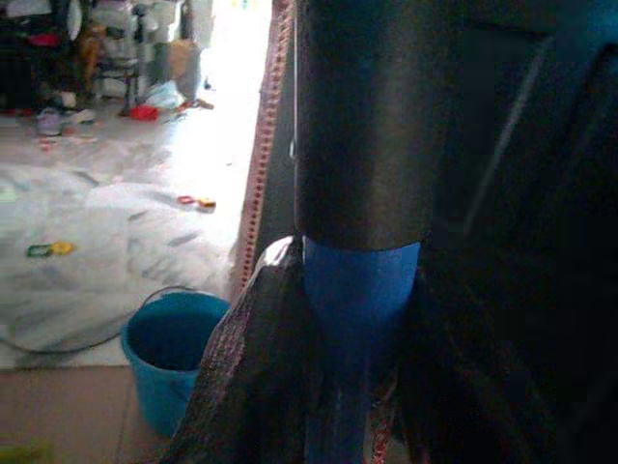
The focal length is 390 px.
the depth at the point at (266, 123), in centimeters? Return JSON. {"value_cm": 85}
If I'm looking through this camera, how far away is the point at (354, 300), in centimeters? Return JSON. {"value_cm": 7}
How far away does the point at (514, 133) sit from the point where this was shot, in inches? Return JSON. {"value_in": 25}
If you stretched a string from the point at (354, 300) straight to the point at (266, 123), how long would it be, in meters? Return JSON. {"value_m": 0.83}
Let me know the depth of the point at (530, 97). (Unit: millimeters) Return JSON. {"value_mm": 613}
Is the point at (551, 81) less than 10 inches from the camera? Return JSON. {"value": false}
